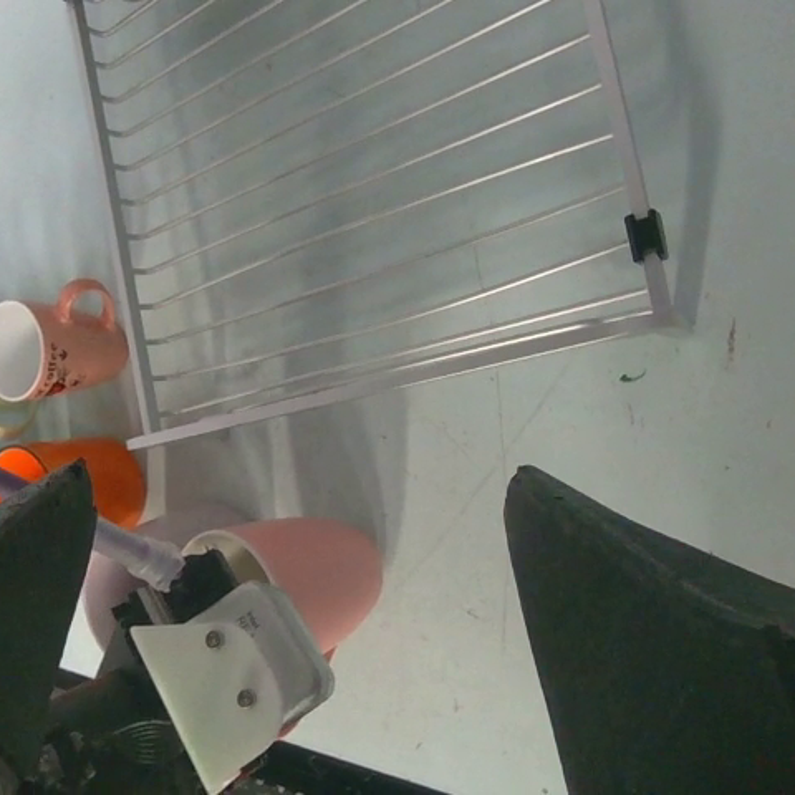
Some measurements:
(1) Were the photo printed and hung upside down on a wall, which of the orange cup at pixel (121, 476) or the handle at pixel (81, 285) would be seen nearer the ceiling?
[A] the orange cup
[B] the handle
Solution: [A]
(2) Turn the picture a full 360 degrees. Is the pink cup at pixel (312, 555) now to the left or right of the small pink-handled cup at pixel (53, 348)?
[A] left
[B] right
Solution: [B]
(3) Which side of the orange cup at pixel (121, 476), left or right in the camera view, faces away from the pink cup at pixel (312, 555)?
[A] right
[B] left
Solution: [B]
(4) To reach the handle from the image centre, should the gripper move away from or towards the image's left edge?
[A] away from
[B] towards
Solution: [B]
